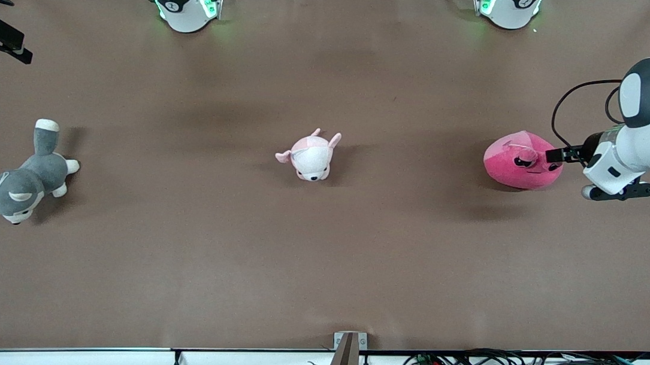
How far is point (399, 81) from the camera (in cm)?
121.9
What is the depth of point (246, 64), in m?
1.246
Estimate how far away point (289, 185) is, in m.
1.109
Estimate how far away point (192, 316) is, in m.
0.991
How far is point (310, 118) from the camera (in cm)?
118.0
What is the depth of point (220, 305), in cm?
100.1
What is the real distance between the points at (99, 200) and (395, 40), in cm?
99.4
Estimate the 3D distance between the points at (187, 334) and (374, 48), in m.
0.954
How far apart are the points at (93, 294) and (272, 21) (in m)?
0.939
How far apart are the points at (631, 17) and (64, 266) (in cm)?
184.9
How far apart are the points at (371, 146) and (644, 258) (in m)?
0.765
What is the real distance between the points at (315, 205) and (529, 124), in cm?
66.7
